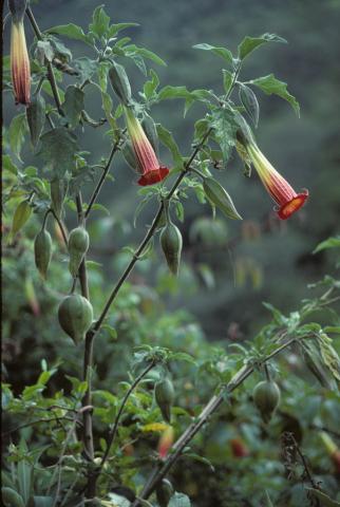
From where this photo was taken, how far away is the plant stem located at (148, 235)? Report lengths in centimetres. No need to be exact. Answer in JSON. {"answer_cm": 186}
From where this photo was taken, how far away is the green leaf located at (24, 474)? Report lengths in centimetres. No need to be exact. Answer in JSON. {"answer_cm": 194}
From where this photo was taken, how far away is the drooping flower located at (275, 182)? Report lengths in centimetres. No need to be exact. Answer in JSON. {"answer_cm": 182}
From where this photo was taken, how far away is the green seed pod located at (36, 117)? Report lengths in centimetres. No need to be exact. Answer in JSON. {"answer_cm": 175}
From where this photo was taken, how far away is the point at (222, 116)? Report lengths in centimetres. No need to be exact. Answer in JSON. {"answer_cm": 172}
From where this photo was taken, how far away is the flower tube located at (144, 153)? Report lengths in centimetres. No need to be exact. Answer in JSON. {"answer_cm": 174}
